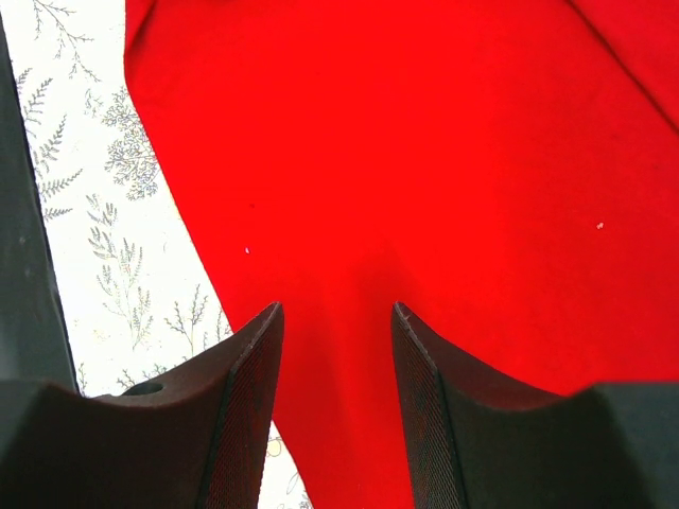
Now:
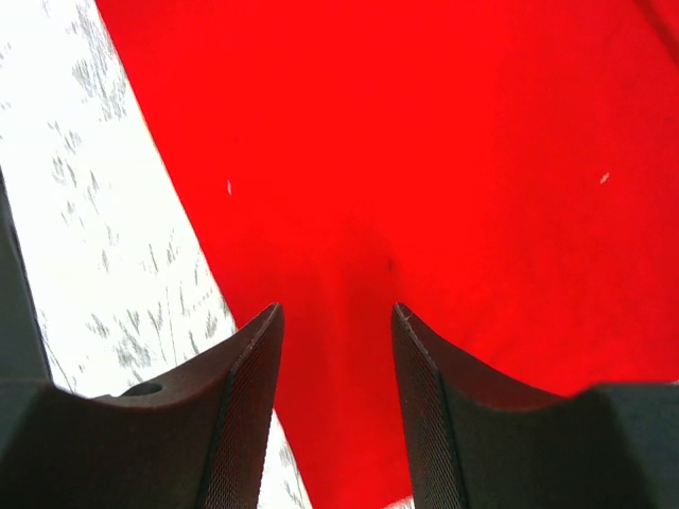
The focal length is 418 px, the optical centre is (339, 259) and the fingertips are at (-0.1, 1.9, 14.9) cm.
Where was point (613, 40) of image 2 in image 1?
[596, 99]
